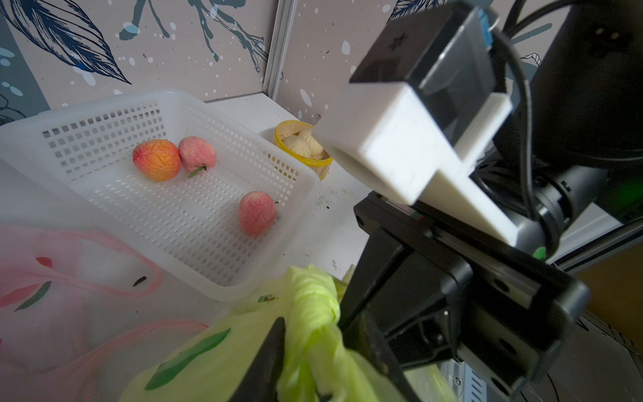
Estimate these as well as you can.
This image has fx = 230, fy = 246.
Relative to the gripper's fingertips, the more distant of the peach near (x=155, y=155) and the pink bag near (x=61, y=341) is the peach.
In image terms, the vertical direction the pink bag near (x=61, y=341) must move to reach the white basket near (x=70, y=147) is up.
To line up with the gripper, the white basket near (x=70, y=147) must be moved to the right in this image.
